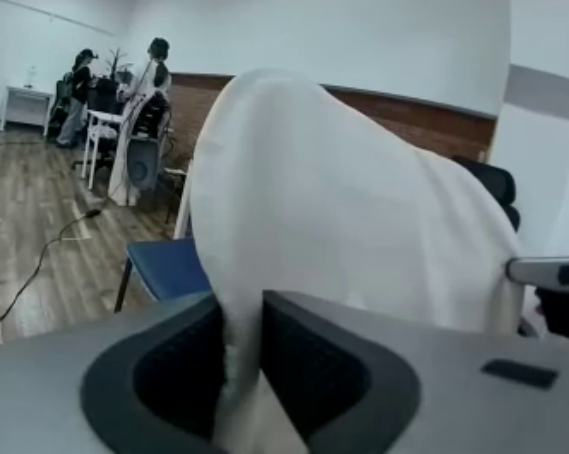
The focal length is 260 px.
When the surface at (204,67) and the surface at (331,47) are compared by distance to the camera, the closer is the surface at (331,47).
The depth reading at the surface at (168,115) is 192 cm.
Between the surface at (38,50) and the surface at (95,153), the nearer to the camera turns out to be the surface at (95,153).
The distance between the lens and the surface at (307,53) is 161 cm.
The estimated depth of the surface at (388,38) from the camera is 130 cm.
